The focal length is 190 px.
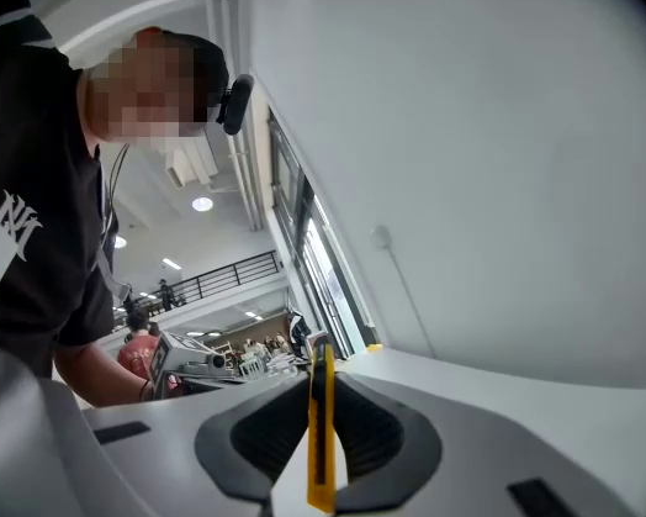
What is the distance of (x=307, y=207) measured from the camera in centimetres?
246.2

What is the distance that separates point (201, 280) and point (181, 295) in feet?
2.746

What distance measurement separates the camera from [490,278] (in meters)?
0.413

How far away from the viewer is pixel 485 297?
0.432 metres

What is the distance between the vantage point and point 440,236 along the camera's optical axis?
1.790 feet

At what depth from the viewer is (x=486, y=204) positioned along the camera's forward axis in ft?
1.268

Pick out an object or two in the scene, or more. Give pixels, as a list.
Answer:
- utility knife (319, 442)

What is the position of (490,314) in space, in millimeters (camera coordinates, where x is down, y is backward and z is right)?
(148, -418, 486)

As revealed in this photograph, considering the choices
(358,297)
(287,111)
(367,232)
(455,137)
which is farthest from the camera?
(358,297)

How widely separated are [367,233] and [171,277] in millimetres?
6766

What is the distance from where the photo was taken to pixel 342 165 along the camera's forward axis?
0.942 m

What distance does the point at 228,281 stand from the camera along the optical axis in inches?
215.28

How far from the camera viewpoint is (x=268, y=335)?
625.2 cm

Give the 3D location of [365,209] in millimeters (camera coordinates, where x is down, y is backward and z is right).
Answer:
(-237, -875, 202)

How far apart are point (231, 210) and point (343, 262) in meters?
5.427

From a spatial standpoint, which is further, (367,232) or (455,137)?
(367,232)

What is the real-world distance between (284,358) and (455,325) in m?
4.129

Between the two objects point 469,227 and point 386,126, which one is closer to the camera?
point 469,227
